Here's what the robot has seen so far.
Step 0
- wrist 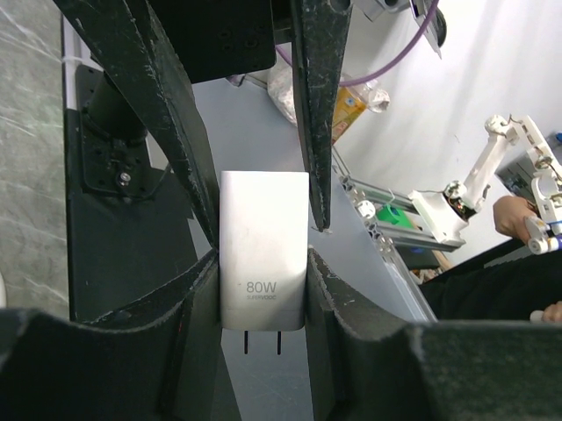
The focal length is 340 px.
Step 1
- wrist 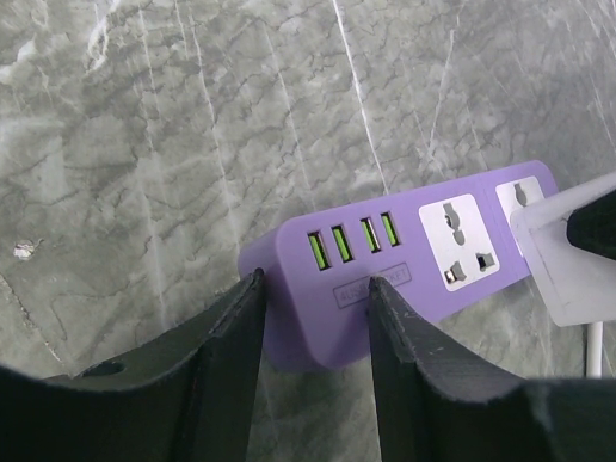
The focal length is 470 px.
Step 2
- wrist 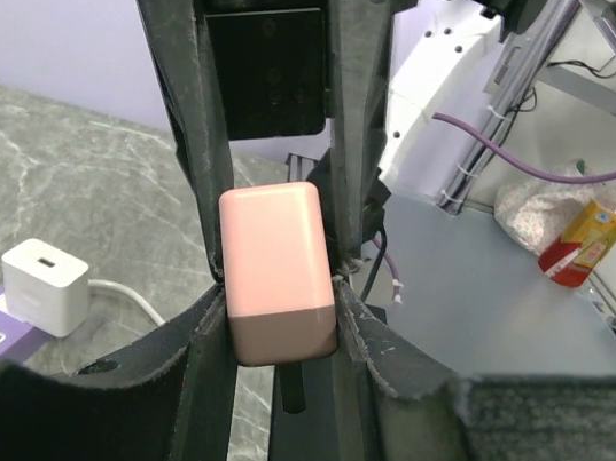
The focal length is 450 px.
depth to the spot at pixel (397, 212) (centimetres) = 74.6
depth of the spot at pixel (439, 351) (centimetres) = 51.0
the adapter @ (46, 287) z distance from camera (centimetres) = 31.5
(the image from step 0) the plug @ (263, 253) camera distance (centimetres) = 11.7
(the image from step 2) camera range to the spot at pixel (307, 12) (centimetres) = 14.6
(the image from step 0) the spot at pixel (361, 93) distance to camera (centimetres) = 66.4
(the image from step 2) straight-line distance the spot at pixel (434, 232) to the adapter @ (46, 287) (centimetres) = 57.0
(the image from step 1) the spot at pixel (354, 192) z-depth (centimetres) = 20.0
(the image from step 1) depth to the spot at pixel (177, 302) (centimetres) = 15.3
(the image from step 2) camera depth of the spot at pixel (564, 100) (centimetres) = 75.6
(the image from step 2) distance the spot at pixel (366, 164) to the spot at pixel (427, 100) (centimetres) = 34.2
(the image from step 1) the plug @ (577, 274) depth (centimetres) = 17.6
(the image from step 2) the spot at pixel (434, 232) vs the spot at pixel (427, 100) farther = spot at pixel (434, 232)
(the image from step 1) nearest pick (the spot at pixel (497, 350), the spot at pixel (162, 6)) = spot at pixel (162, 6)
